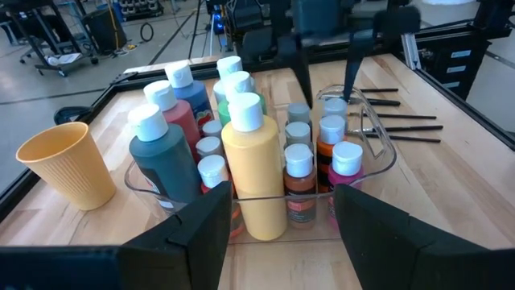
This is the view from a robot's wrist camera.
1. Which way sideways should the cup move so that it sits halfway across the photo horizontally?
right
2. Compared to the tall yellow bottle, is the cup more to the left or to the right in this photo?
left
3. Does a forward translation of 0.05 metres leave the gripper's fingertips short of the point level with the tall yellow bottle? Answer yes or no.
yes
